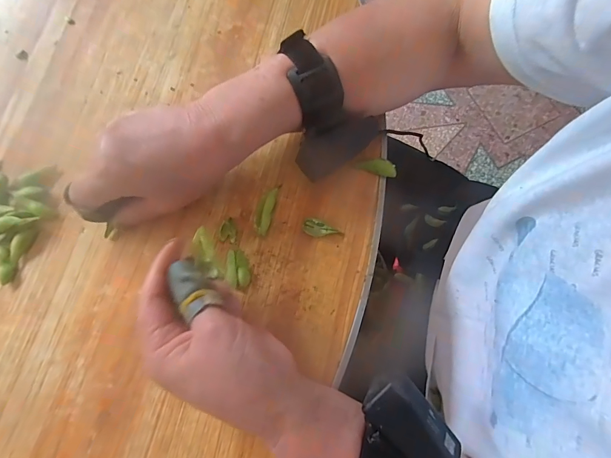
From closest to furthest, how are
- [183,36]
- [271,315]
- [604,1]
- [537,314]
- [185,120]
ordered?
[604,1], [537,314], [185,120], [271,315], [183,36]

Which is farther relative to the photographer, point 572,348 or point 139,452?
point 139,452

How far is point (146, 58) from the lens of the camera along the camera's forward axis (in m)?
0.36

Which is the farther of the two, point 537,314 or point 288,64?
point 288,64

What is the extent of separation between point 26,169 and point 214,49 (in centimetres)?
19.8

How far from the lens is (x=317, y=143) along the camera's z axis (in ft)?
0.99

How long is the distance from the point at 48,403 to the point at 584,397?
0.36 metres

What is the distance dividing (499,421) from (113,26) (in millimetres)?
474

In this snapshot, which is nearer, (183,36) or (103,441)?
(103,441)

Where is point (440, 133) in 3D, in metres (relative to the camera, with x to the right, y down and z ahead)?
(0.417, -0.293, 1.118)

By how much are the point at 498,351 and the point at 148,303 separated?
0.805ft

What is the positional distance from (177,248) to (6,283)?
0.527 feet

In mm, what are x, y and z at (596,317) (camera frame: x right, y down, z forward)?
(170, 52, 209)

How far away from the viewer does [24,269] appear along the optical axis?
310 mm

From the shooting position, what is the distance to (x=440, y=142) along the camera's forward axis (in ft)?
3.68

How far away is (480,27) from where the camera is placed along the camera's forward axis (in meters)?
0.27

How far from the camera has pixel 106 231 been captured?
31.7 cm

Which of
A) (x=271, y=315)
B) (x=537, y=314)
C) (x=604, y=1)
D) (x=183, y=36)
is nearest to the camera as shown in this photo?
(x=604, y=1)

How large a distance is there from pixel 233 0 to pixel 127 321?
12.66 inches

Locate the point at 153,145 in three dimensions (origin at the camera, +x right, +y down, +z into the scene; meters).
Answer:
(-0.103, -0.057, 0.257)

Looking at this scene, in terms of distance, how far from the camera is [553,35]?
0.728ft

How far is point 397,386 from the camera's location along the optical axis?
23.1 centimetres

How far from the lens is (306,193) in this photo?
33.0 centimetres
